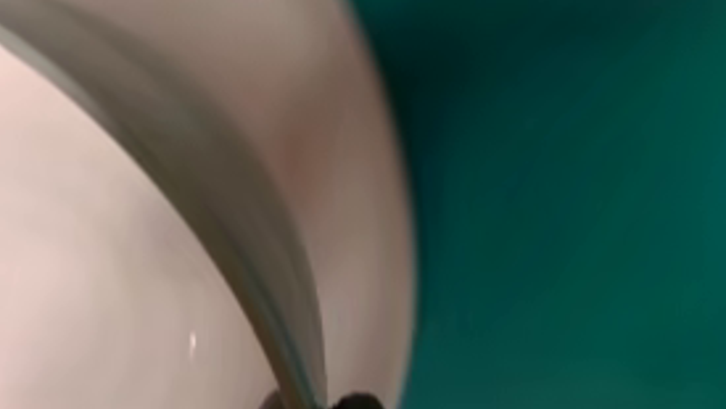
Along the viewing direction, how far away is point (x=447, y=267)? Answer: ~6.0 in.
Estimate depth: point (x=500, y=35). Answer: ~5.6 in.
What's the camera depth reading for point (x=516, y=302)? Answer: ~6.0 in.
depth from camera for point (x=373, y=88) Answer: ~5.8 in.
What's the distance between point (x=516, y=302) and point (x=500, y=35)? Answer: ~1.8 in.
